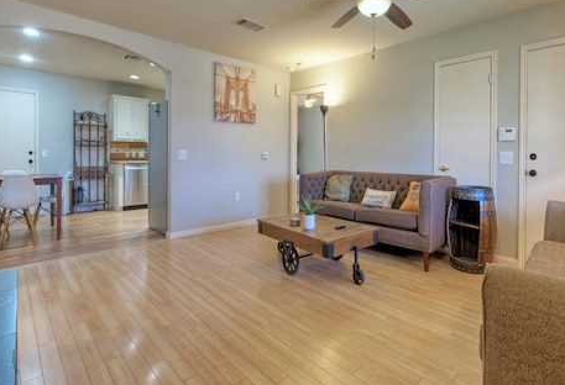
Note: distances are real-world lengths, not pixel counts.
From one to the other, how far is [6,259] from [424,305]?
414cm

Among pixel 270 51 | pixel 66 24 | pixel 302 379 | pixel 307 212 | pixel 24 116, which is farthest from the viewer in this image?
pixel 24 116

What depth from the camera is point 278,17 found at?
10.7 ft

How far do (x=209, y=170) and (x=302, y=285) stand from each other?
2.61 metres

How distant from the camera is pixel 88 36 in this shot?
11.8 ft

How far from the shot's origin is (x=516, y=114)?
117 inches

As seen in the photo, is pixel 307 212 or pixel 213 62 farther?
pixel 213 62

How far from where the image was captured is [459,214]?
10.6 feet

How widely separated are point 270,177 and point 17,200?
10.8 feet

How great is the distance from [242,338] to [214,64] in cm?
387

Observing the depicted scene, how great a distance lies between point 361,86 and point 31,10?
3.87 m

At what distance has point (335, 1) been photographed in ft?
9.15

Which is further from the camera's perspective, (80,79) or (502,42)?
(80,79)

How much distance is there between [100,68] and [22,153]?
2083mm

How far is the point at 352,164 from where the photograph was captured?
4.67 metres

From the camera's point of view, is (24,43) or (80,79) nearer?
(24,43)

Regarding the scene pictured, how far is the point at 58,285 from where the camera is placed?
296 centimetres

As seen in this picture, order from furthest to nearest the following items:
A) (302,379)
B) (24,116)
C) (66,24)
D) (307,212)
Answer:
(24,116), (66,24), (307,212), (302,379)

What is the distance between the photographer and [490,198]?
9.41ft

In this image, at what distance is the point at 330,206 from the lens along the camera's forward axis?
400cm

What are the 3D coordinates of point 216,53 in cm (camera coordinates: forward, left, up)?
(459, 95, 208)

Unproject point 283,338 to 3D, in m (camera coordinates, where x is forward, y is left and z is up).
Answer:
(2.04, -0.02, -0.89)

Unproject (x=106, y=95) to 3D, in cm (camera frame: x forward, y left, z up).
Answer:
(681, 364, 208)
